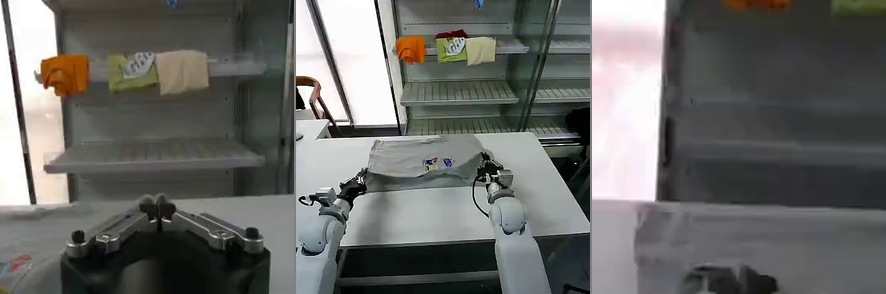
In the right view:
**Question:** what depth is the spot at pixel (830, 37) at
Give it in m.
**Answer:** Close to 1.438 metres.

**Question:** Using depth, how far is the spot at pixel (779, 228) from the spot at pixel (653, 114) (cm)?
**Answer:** It comes to 114.5 centimetres.

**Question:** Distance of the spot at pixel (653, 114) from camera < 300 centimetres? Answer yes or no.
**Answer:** yes

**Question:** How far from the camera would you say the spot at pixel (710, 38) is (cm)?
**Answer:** Close to 139.5 centimetres.

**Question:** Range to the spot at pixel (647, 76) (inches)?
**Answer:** Approximately 61.9 inches.

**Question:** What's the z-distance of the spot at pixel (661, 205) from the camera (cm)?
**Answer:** The depth is 53.8 centimetres.

